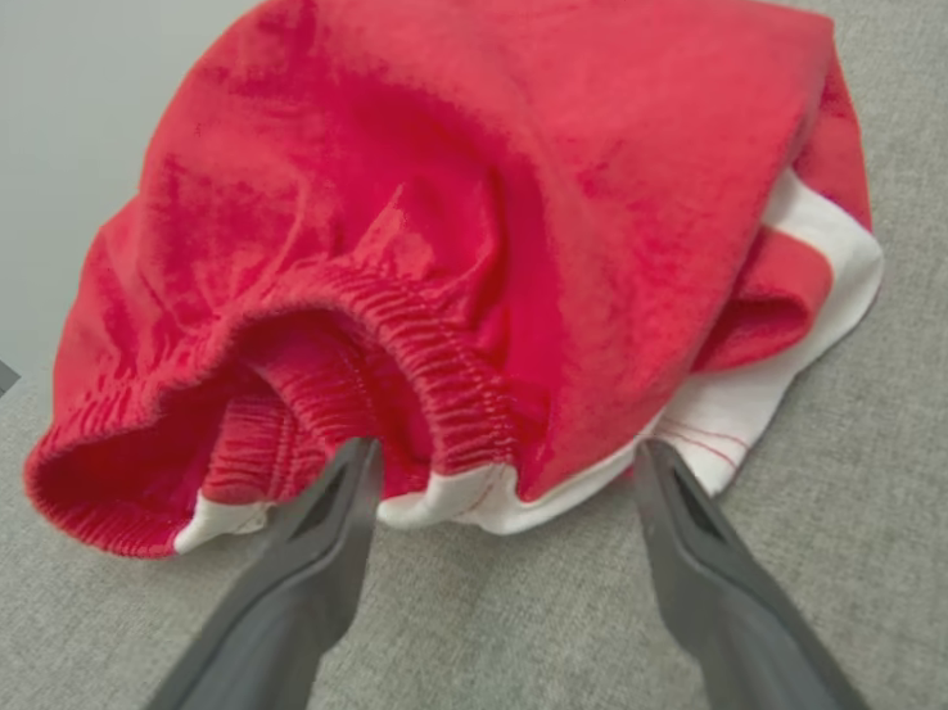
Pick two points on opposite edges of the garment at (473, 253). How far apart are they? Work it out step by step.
True size ~ 18.9 cm
Edges: (81, 279), (869, 227)
Size in pixels = sqrt((869 - 81)**2 + (279 - 227)**2) = 790 px
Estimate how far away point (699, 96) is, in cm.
12.1
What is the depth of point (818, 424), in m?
0.14
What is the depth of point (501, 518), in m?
0.12
